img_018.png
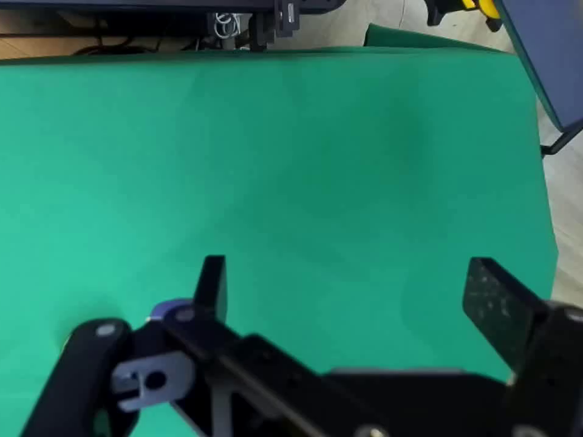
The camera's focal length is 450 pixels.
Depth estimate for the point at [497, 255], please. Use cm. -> 75.2 centimeters
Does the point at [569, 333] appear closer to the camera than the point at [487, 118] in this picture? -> yes
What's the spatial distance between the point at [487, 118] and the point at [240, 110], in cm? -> 37.1 centimeters
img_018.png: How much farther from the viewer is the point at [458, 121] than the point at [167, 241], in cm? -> 9.5 centimeters
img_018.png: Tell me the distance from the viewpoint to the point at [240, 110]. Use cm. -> 55.4 centimeters
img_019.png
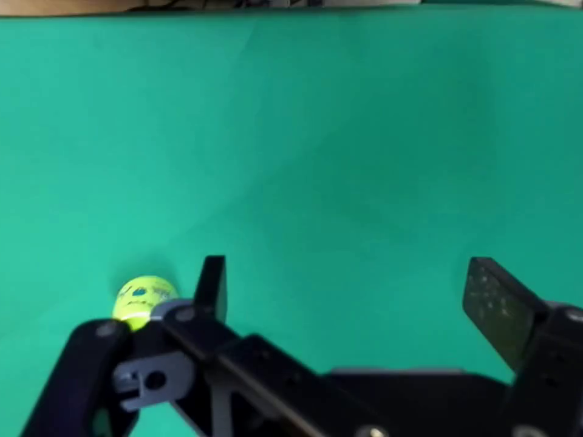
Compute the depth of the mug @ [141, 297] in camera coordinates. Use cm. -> 52.9 centimeters
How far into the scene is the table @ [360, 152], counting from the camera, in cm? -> 59.9 centimeters
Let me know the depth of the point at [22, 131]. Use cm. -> 49.0 centimeters
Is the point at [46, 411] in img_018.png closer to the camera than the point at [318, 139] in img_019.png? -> yes
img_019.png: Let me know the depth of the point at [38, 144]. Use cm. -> 49.8 centimeters
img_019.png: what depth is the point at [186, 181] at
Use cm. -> 55.4 centimeters
